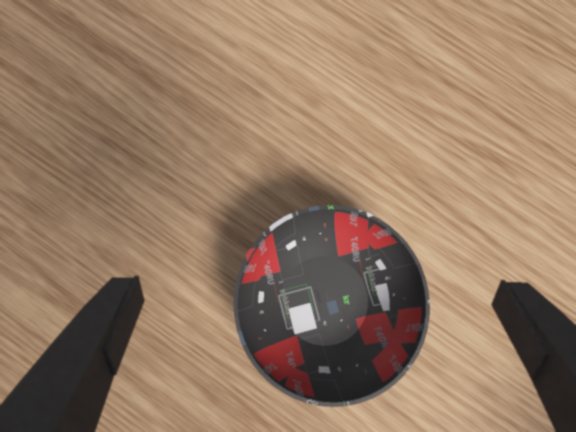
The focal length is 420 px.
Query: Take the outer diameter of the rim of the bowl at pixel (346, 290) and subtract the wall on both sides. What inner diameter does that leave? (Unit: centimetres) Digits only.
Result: 9.6
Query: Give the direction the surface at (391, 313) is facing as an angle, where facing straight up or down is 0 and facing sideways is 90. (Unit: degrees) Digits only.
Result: 47
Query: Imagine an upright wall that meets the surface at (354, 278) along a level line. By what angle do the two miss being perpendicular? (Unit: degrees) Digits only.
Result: 0
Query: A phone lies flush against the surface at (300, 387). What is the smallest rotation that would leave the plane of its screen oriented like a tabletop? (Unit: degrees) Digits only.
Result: 66
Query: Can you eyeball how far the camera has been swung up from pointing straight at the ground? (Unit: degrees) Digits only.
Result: 10
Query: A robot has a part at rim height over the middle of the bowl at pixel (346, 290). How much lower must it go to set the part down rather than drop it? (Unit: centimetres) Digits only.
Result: 3.1
